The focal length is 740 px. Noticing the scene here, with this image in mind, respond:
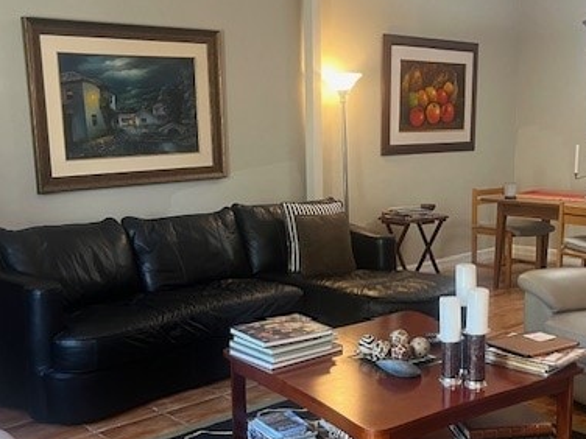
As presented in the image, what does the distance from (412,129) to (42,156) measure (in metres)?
3.01

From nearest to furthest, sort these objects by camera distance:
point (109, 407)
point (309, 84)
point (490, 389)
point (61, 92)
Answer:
point (490, 389) < point (109, 407) < point (61, 92) < point (309, 84)

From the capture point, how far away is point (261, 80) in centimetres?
498

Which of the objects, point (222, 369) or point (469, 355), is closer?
point (469, 355)

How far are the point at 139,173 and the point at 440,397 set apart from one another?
2.69 m

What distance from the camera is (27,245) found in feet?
12.1

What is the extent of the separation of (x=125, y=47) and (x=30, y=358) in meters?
1.87

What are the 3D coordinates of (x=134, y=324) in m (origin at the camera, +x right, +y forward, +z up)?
(-0.72, 3.43, -0.49)

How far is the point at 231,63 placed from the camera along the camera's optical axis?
4.82 m

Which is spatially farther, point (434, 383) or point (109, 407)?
point (109, 407)

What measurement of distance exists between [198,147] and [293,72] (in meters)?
0.94

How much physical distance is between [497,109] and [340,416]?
5098 mm

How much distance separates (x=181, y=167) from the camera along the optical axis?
4629 millimetres

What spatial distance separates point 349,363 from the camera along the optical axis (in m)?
2.63

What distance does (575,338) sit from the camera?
123 inches

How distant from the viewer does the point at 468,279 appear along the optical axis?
8.28ft

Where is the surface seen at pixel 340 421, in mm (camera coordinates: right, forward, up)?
(142, 2167, -602)

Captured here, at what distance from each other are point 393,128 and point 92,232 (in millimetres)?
2744

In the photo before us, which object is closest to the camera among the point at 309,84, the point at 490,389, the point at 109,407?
the point at 490,389

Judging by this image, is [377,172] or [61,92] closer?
[61,92]

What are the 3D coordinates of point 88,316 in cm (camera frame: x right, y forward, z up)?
(-95, 349, -46)

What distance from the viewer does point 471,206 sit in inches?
251

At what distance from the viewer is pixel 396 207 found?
5.89 m
